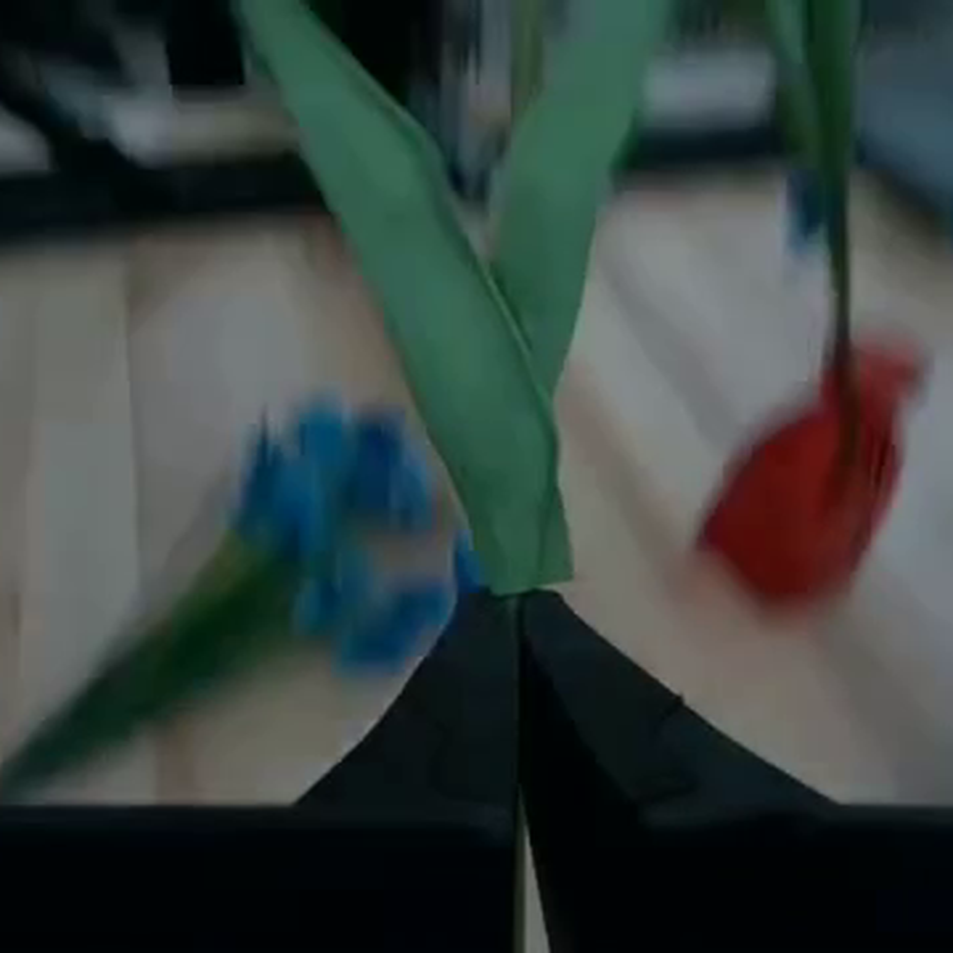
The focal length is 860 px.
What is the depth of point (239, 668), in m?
0.314
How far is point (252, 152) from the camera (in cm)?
54.9
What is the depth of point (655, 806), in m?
0.058
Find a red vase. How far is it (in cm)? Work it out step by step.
Location: (806, 493)
Edges: (755, 594), (888, 342)
Span in the image = sqrt((888 - 755)^2 + (594 - 342)^2) = 285 px
Real span: about 10.8 cm
Distance from the camera = focal length * real span / span in the image = 860 * 10.8 / 285 = 32.6 cm
